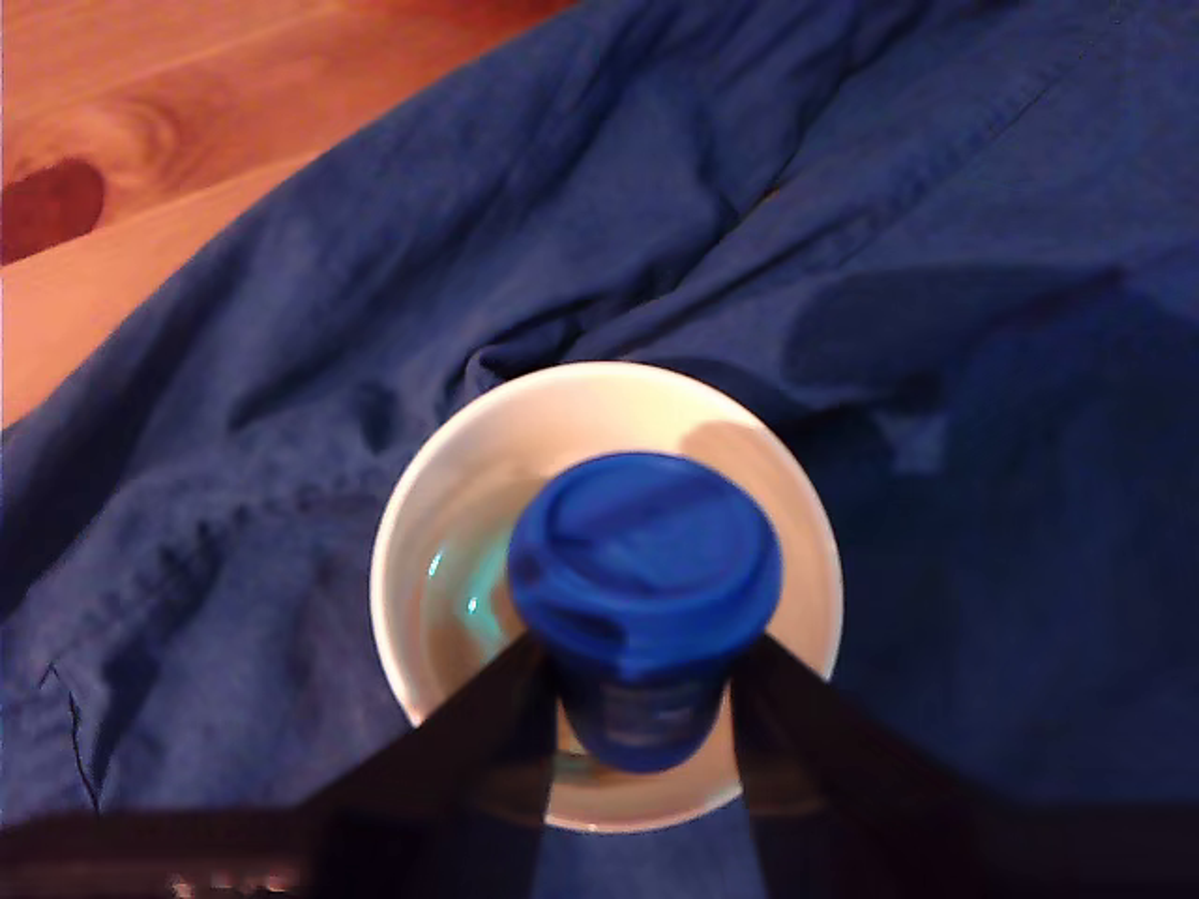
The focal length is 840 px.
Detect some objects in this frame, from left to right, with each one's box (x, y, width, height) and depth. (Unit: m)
blue cloth: [0, 0, 1199, 899], 0.220 m
white bowl: [371, 363, 472, 469], 0.163 m

